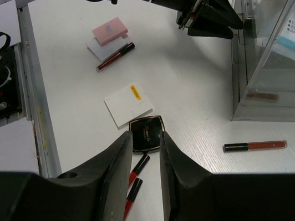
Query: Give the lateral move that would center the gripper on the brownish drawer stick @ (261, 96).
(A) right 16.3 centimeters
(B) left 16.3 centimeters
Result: A
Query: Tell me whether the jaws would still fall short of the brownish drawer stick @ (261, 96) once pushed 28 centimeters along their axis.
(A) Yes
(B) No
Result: B
